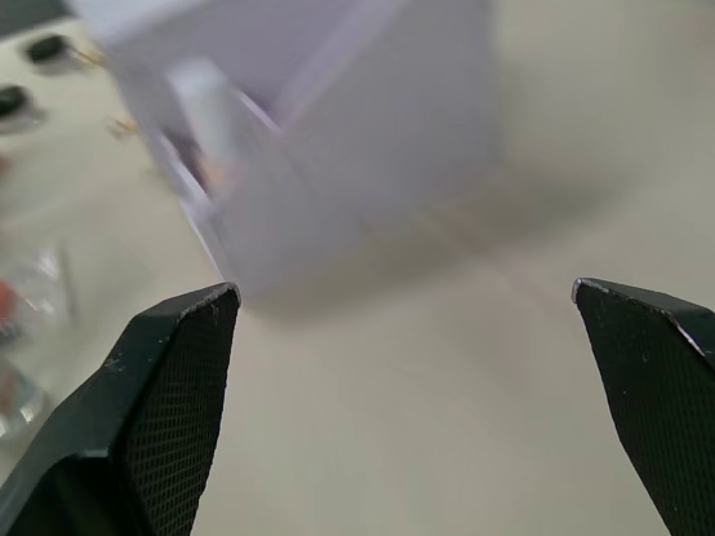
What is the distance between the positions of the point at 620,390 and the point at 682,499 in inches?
0.78

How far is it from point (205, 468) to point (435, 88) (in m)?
0.241

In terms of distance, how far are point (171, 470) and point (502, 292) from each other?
0.231 metres

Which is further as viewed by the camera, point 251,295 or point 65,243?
point 65,243

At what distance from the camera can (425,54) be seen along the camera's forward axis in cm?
25.3

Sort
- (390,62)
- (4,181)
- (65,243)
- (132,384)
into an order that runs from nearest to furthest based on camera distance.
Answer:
1. (132,384)
2. (390,62)
3. (65,243)
4. (4,181)

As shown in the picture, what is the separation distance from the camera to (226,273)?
0.285m

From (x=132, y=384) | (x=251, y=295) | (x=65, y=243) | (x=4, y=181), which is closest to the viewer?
(x=132, y=384)

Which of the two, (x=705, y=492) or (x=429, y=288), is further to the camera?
(x=429, y=288)

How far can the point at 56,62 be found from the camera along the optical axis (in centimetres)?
60.1

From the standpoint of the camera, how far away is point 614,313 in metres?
0.087

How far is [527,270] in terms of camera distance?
0.281 metres

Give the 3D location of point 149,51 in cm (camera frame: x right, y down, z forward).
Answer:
(-12.1, -12.6, 28.9)

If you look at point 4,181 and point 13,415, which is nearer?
point 13,415

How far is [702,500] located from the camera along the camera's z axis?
65mm

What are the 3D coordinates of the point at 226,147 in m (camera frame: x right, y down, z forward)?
(-0.064, -0.059, 0.248)

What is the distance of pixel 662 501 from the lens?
74mm

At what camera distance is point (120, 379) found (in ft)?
0.207

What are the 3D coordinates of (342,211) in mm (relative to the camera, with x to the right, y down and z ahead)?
(-8, -33, 292)

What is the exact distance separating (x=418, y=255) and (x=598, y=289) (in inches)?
8.21

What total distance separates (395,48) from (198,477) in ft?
0.721

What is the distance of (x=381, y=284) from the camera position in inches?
11.45
